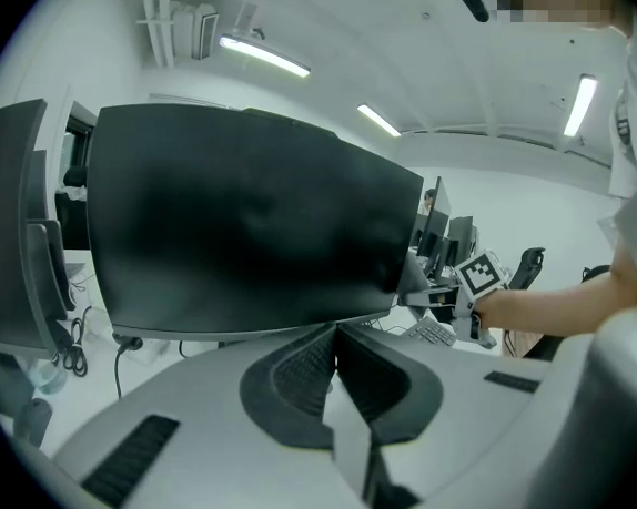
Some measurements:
**I'd like to know how much farther the point at x=441, y=172 is than the point at x=375, y=286 from where the camera is. I need it in cm.**
268.2 centimetres.

**Tell me the distance from the viewpoint to the monitor at x=242, y=226. I need it in cm.**
19.9 centimetres.

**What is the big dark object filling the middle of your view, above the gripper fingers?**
A computer monitor

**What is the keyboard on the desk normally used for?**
Typing on a computer

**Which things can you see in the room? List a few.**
Monitors, a keyboard, ceiling lights, office chairs, a person's arm, cables

